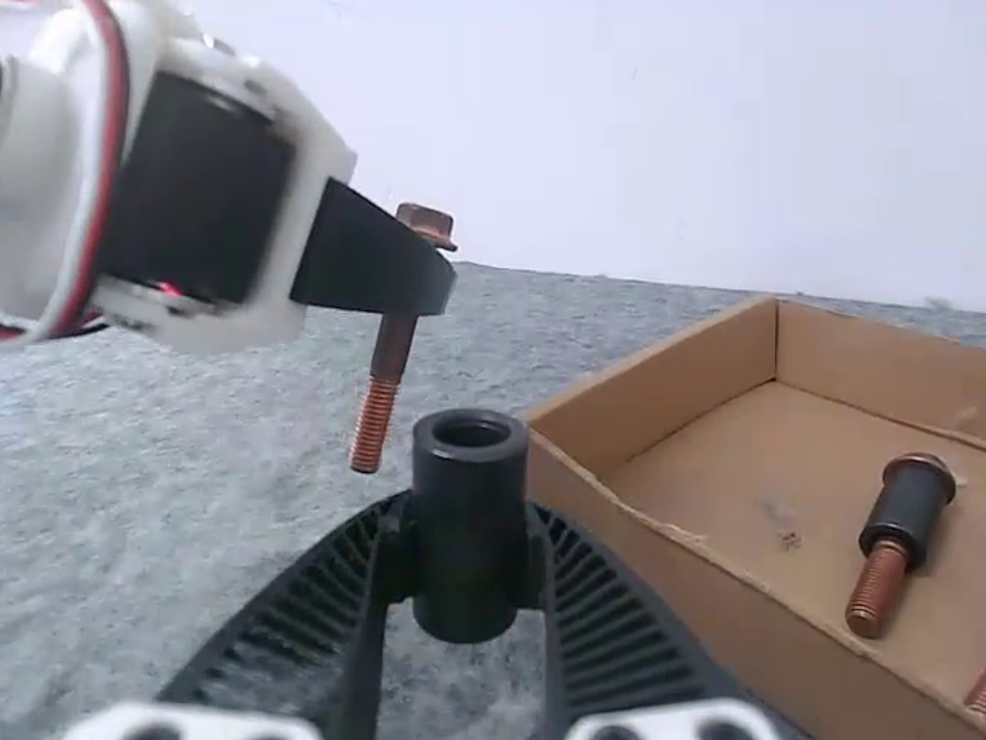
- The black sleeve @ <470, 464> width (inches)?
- Around 0.7 in across.
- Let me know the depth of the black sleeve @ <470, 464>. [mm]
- Maybe 103 mm.
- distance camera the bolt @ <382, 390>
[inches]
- Close to 7.4 in.
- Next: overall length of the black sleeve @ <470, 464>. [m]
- Somewhere around 0.038 m.
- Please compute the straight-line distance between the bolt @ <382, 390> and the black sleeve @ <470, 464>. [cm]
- Just about 9.0 cm.
